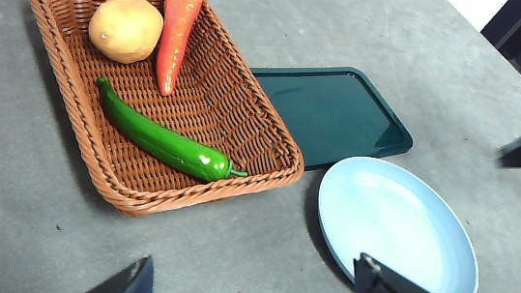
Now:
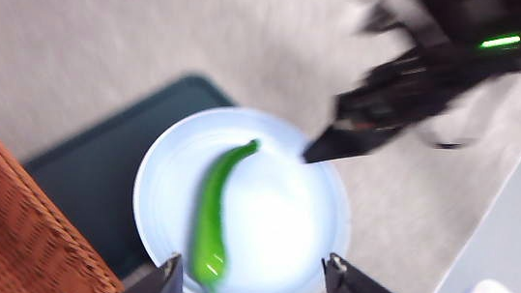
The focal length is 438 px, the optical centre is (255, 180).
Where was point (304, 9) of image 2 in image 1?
[445, 67]
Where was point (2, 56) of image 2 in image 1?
[219, 4]
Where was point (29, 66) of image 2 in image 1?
[236, 17]
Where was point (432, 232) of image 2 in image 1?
out of view
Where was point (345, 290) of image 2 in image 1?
on the gripper
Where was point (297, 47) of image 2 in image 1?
[436, 88]
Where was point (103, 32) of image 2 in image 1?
[292, 20]
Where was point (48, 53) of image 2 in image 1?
[251, 16]
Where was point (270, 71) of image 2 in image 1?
[412, 94]
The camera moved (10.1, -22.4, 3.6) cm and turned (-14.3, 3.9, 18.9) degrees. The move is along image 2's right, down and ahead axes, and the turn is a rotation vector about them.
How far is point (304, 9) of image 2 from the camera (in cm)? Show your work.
Match in image 1: (445, 67)
Lens distortion: small
Without the rotation = (445, 67) rotated by (14.3, -3.9, -18.9) degrees = (362, -113)
Disparity in y = -113 - 9 = -122 px
Pixels from centre = -113 - 180 = -293 px
Depth = (focal length * move down - pixels from centre * move ahead) / disparity = (438 * (-22.4) - (-293) * 3.6) / (-122) = (-9811.2 - (-1054.8)) / (-122) = -8756.4 / (-122) = 71.8 cm
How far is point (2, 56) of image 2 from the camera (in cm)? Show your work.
Match in image 1: (219, 4)
Lens distortion: small
Without the rotation = (219, 4) rotated by (14.3, -3.9, -18.9) degrees = (98, -110)
Disparity in y = -110 - 56 = -166 px
Pixels from centre = -110 - 180 = -290 px
Depth = (focal length * move down - pixels from centre * move ahead) / disparity = (438 * (-22.4) - (-290) * 3.6) / (-166) = (-9811.2 - (-1044)) / (-166) = -8767.2 / (-166) = 52.8 cm
